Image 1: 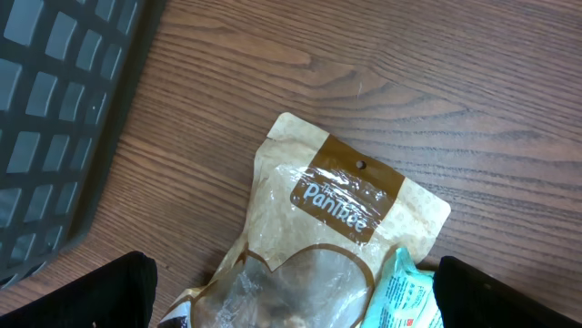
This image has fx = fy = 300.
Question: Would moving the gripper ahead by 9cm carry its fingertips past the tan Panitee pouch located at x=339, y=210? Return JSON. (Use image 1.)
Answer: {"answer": false}

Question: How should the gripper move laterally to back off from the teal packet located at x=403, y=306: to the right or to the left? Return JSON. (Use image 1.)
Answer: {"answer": "left"}

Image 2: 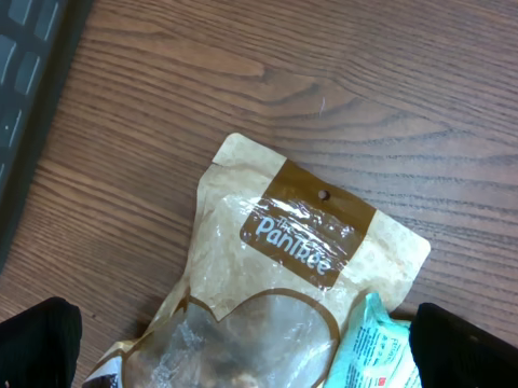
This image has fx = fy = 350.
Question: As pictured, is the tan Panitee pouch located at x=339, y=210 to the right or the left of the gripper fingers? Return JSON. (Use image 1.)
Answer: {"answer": "right"}

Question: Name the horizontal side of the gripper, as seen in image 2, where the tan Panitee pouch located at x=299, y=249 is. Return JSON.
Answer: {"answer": "right"}

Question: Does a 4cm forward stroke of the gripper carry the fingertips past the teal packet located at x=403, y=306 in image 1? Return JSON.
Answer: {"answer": false}

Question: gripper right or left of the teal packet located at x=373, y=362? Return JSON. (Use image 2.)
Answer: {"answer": "left"}

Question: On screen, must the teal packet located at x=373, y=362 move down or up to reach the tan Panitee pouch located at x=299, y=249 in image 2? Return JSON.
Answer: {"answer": "up"}

